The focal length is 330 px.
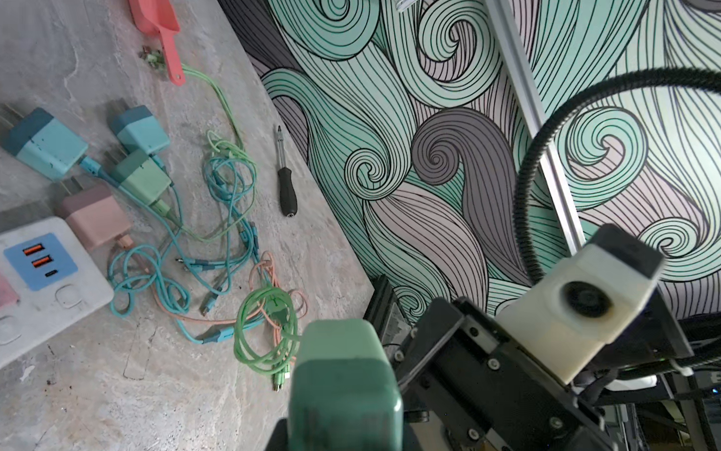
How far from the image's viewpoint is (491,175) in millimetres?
681

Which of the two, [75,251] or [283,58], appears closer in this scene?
[75,251]

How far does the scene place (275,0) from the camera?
26.07 inches

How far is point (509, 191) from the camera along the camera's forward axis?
682 mm

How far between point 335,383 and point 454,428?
17.7 cm

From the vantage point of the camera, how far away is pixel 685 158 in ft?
1.942

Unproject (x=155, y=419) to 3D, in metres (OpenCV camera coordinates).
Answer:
(-0.193, 0.170, 0.287)

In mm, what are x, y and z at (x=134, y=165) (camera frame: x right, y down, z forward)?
(-238, -58, 335)

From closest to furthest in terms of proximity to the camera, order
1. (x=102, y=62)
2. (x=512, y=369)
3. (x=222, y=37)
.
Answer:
(x=512, y=369), (x=102, y=62), (x=222, y=37)

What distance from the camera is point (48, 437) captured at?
0.222 m

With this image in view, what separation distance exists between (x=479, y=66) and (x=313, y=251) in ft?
1.399

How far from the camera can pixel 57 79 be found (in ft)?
1.063

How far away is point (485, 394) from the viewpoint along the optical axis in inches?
8.11

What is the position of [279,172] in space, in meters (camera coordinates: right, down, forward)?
(-0.148, -0.087, 0.589)

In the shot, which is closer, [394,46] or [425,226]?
[394,46]

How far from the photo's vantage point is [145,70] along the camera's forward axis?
1.385 ft

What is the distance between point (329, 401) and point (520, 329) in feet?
0.575

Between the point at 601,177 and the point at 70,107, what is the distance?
79.1 cm

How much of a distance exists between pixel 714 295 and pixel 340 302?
2.299 ft

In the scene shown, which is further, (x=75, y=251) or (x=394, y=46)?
(x=394, y=46)

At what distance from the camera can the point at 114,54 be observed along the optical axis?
15.42 inches

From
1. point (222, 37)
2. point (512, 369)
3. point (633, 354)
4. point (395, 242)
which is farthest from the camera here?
point (395, 242)

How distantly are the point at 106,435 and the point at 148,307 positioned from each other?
10.8 cm
